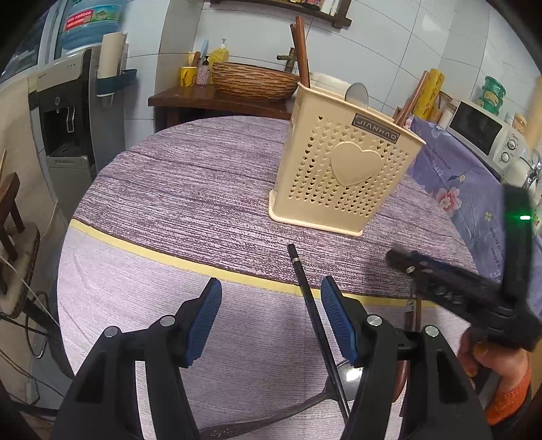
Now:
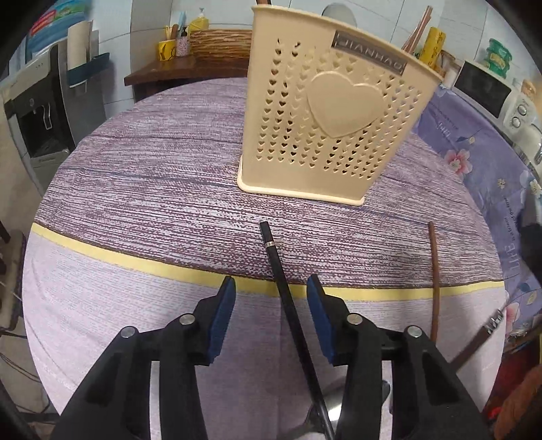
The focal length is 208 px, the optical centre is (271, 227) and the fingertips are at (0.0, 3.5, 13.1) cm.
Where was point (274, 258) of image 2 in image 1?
[299, 270]
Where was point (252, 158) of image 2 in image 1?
[285, 197]
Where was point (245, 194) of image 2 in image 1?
[275, 222]
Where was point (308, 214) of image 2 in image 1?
[321, 240]
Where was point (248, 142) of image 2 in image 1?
[284, 185]
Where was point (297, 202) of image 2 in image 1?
[313, 231]
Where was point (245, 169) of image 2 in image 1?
[278, 204]
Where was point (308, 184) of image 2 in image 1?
[322, 219]
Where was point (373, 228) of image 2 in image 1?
[368, 253]
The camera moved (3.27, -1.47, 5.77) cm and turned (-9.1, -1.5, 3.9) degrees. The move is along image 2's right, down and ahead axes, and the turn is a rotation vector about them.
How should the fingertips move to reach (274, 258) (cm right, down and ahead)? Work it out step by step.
Same point in image 1: (299, 270)
Lens distortion: small
Corrected for the turn = (299, 270) rotated by (9.1, 1.5, -3.9) degrees = (306, 234)
Disparity in x = 306 - 274 = 32 px
Pixels from centre = 306 - 271 = 35 px
Depth = (focal length * move right - pixels from centre * move ahead) / disparity = (208 * 3.27 - 35 * 5.77) / 32 = (680.16 - 201.95) / 32 = 478.21 / 32 = 14.9 cm
Right of the camera = (x - centre x) * depth / focal length = (274 - 271) * 14.9 / 208 = 0.2 cm
Down from the camera = (y - centre y) * depth / focal length = (258 - 227) * 14.9 / 208 = 2.2 cm
Offset = (right, down, depth) - fingertips = (0.2, 2.2, 14.9) - (0.0, 3.5, 13.1) = (0.2, -1.3, 1.8) cm
If I closed now, would that point be between the fingertips? no
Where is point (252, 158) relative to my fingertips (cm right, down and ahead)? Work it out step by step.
Same point in image 1: (285, 197)
Lens distortion: small
Corrected for the turn = (285, 197) rotated by (9.1, 1.5, -3.9) degrees = (288, 161)
Disparity in x = 288 - 252 = 36 px
Pixels from centre = 288 - 271 = 17 px
Depth = (focal length * move right - pixels from centre * move ahead) / disparity = (208 * 3.27 - 17 * 5.77) / 36 = (680.16 - 98.09) / 36 = 582.07 / 36 = 16.2 cm
Right of the camera: about -1.5 cm
Down from the camera: about -5.6 cm
Offset = (right, down, depth) - fingertips = (-1.5, -5.6, 16.2) - (0.0, 3.5, 13.1) = (-1.5, -9.1, 3.1) cm
If I closed now, would that point be between the fingertips? no
